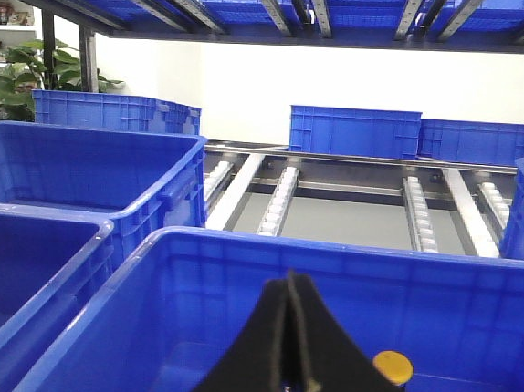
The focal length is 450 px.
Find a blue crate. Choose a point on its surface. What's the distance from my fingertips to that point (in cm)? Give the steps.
Where the fingertips would meet: pixel (288, 310), depth ≈ 11.7 cm
Blue crate: pixel (333, 130), depth ≈ 142.5 cm
Forward = object depth - fingertip depth = 142.5 - 11.7 = 130.8 cm
Right of the fingertips ≈ 15.3 cm
Down from the fingertips ≈ -21.9 cm
Straight-line distance = √(forward² + right² + down²) = √(130.8² + 15.3² + (-21.9)²) = 133.5 cm
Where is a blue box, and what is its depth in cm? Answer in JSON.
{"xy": [139, 180], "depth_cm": 83.6}
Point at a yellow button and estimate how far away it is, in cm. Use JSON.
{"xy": [393, 363], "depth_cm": 43.3}
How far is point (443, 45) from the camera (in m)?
1.800
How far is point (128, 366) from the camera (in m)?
0.433
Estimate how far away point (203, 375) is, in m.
0.509
